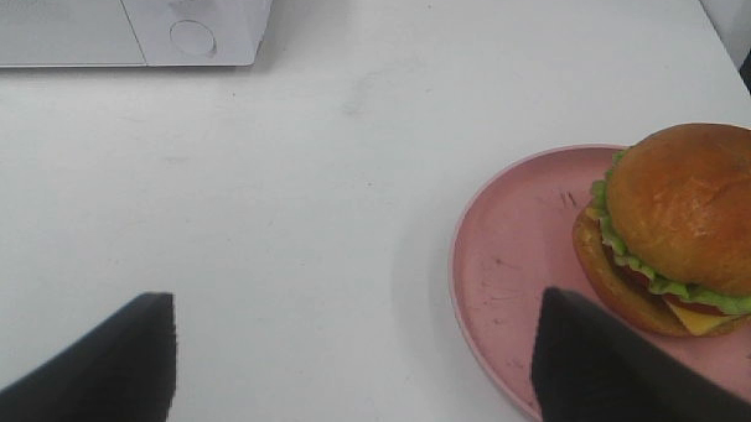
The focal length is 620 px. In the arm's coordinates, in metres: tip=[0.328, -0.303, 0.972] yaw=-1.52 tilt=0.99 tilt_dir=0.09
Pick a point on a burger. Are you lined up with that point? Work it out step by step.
Burger: at (678, 227)
Going straight down, the gripper lands: below the image
Error right in the image ≈ 0.162 m
Error up in the image ≈ 0.118 m
Image right, in the arm's axes = (cos(yaw), sin(yaw)) = (cos(-1.52), sin(-1.52)) = (0.051, -0.999)
Image up, in the arm's axes = (-sin(yaw), cos(yaw)) = (0.999, 0.051)
Move = error right · image right + error up · image up = 0.162 · (0.051, -0.999) + 0.118 · (0.999, 0.051) = (0.126, -0.156) m
New position = tip + move = (0.328, -0.303) + (0.126, -0.156) = (0.454, -0.459) m
Length of the move = √(0.126² + (-0.156)²) = 0.201 m
Lined up (within 0.02 m)? 0.201 ≥ 0.02, so no
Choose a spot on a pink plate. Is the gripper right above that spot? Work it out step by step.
Pink plate: at (516, 260)
Going straight down, the gripper lands: below the image
Error right in the image ≈ 0.097 m
Error up in the image ≈ 0.142 m
Image right, in the arm's axes = (cos(yaw), sin(yaw)) = (cos(-1.52), sin(-1.52)) = (0.051, -0.999)
Image up, in the arm's axes = (-sin(yaw), cos(yaw)) = (0.999, 0.051)
Move = error right · image right + error up · image up = 0.097 · (0.051, -0.999) + 0.142 · (0.999, 0.051) = (0.147, -0.090) m
New position = tip + move = (0.328, -0.303) + (0.147, -0.090) = (0.475, -0.393) m
Length of the move = √(0.147² + (-0.090)²) = 0.172 m
Lined up (within 0.02 m)? 0.172 ≥ 0.02, so no
